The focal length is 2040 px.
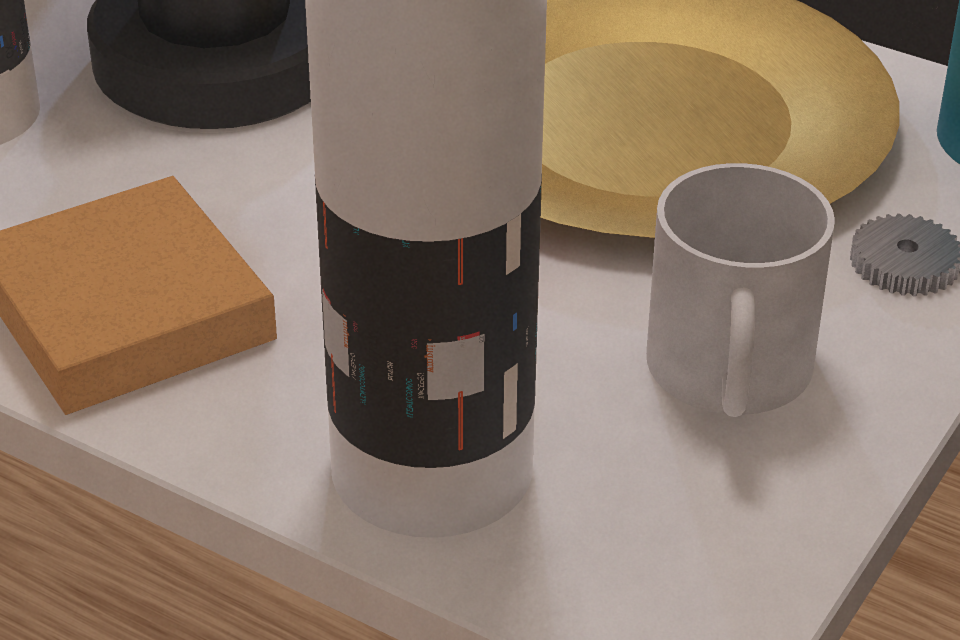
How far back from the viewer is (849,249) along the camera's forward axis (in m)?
1.011

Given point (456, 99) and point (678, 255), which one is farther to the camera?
point (678, 255)

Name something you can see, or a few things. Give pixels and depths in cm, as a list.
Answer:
- gear (906,254): 99.1 cm
- box (127,294): 93.6 cm

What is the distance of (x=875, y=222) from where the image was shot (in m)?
1.011

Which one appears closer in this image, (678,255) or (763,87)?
(678,255)

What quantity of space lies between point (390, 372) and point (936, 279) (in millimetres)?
314

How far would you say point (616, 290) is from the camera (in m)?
0.984

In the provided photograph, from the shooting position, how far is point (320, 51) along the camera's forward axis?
0.729 meters

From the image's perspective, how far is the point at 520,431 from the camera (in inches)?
33.23

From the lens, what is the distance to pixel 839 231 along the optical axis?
1.023 m

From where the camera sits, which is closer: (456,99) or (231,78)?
(456,99)

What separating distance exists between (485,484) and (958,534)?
1235 mm

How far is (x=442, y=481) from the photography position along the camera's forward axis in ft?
2.735

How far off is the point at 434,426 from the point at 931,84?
44.9 cm

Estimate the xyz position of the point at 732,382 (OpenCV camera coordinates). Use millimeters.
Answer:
(106, 26, 856)

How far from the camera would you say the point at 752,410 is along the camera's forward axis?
35.98 inches

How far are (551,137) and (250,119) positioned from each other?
16.1 centimetres

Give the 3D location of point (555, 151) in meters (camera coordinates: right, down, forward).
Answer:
(0.040, -0.088, 1.069)
